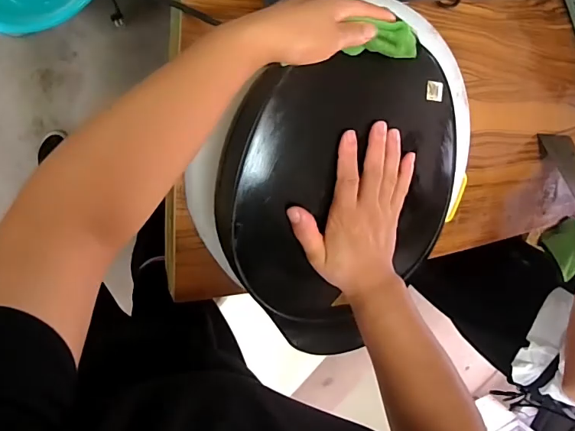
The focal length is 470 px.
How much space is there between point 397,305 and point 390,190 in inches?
4.45

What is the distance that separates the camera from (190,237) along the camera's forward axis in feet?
1.82

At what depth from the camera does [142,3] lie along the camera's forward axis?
1.04 metres

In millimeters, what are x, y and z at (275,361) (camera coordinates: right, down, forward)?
(-26, 390, 1210)

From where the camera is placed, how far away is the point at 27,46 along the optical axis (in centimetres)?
95.6

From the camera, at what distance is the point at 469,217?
0.78m

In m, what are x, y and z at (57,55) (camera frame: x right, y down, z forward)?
(-0.573, -0.388, 1.019)

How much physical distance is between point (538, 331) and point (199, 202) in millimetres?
679

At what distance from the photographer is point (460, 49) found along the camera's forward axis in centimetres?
65.5

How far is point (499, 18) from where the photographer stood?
0.68 meters

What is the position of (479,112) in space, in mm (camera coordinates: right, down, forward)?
(324, -160, 726)

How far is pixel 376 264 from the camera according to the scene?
45.3 centimetres

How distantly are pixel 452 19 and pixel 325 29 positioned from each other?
1.239 feet

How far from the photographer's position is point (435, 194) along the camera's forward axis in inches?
26.42

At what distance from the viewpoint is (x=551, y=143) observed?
0.82 m

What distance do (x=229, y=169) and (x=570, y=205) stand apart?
0.90 meters
